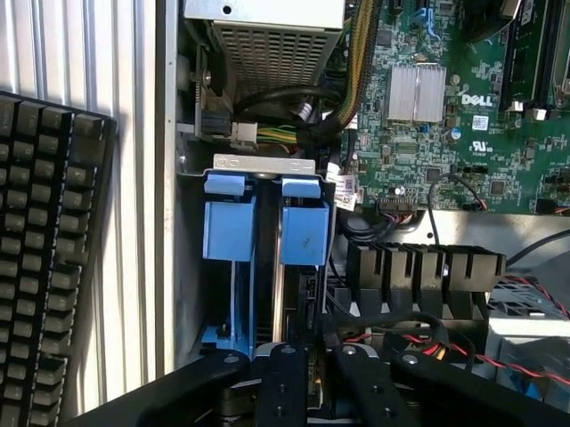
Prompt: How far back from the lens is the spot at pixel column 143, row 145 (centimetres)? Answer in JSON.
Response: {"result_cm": 30.6}

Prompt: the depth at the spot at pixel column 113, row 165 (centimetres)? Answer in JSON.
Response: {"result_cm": 30.7}

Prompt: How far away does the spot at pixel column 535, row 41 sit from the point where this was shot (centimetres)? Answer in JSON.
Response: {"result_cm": 25.9}

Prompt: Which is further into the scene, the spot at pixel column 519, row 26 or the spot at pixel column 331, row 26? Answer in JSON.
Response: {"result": "spot at pixel column 519, row 26"}

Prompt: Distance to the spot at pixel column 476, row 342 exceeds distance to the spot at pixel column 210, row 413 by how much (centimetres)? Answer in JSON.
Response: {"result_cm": 13.2}

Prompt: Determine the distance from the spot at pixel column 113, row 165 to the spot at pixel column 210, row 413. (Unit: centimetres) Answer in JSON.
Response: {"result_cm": 26.5}

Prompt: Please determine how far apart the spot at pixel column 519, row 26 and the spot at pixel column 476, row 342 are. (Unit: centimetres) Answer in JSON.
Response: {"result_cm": 24.6}

